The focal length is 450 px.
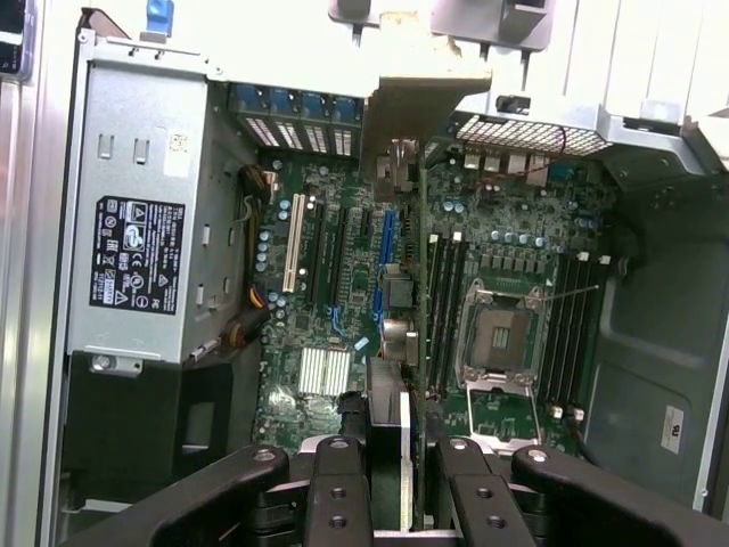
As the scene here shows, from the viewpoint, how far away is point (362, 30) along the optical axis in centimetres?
41.2

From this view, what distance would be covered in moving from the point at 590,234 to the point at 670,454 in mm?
191

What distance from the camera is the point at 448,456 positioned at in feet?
0.342

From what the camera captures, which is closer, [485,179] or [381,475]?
[381,475]

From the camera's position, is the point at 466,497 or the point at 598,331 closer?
the point at 466,497

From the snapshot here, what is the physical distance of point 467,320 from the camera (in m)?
0.410

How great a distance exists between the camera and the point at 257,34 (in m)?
0.409

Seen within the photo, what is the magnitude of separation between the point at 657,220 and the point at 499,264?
12.8 cm

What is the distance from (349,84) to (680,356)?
290mm

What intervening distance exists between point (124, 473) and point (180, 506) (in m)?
0.223

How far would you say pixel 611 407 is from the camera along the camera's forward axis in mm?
386

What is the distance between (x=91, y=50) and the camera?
24.5 cm

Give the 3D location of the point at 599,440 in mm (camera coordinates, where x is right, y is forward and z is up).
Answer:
(211, 397, -144)

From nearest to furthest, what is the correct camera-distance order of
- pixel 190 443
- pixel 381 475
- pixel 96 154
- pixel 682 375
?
pixel 381 475 < pixel 96 154 < pixel 190 443 < pixel 682 375

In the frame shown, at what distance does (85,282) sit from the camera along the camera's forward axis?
25.5cm

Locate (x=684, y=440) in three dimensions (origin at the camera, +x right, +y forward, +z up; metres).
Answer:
(0.217, 0.299, -0.109)

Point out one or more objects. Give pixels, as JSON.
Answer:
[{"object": "gpu", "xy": [401, 171]}]

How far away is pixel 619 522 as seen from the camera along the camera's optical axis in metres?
0.084
